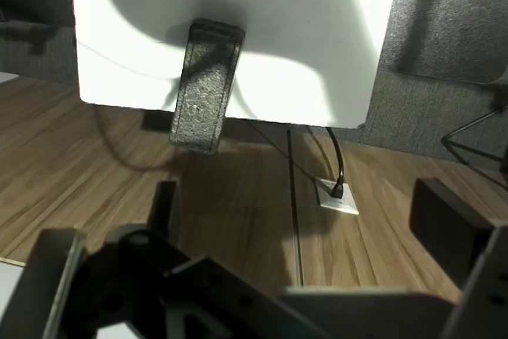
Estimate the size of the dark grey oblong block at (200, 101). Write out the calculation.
Real size ≈ 12.6 cm
Endpoints: (189, 149), (219, 23)
Size in pixels = √((219 − 189)² + (149 − 23)²) = 130 px
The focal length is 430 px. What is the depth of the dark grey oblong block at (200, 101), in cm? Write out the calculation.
Depth = focal length × real size ÷ size in pixels = 430 × 12.6 ÷ 130 = 41.7 cm
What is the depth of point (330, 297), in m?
0.096
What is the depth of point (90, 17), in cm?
42.9
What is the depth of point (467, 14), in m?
0.426
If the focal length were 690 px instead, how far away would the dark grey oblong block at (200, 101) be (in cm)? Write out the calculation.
Depth = focal length × real size ÷ size in pixels = 690 × 12.6 ÷ 130 = 66.9 cm
